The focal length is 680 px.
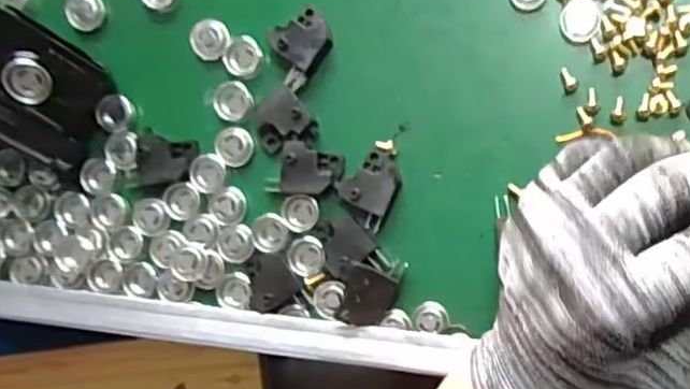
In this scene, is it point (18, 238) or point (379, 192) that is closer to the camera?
point (379, 192)

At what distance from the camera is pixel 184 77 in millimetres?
357

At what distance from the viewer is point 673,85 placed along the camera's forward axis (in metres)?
0.29

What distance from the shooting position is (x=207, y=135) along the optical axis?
35.4cm

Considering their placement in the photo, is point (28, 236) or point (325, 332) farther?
point (28, 236)

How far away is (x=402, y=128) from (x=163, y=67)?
121 mm

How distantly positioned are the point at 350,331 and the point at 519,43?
0.516 ft

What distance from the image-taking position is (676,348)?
0.22 m

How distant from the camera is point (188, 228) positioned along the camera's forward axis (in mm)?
351

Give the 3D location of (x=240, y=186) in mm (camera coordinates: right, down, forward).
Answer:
(-48, -3, 349)

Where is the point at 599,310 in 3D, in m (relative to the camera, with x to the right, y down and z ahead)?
(0.080, 0.036, 0.202)

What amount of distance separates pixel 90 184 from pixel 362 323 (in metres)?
0.15

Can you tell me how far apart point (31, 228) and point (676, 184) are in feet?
1.01

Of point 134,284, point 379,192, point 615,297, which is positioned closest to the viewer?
point 615,297

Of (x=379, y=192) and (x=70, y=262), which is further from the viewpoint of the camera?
(x=70, y=262)

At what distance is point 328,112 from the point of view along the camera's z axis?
0.34 metres

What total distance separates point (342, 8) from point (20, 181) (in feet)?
0.60

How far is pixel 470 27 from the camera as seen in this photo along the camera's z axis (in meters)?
0.33

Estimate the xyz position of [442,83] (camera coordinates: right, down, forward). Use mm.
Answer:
(48, -53, 329)

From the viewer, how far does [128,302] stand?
0.35 meters

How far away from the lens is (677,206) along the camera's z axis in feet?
0.68

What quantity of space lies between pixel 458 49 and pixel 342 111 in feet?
0.21

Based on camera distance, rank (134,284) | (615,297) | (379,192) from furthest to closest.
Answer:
(134,284)
(379,192)
(615,297)
